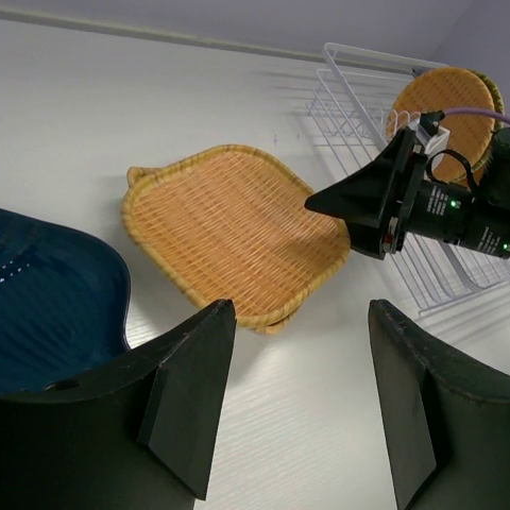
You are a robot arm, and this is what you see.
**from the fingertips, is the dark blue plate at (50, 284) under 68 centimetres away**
Yes.

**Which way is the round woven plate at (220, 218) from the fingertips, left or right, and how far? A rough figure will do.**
9 centimetres to the left.

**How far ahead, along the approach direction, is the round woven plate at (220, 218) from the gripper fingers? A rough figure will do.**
21 centimetres.

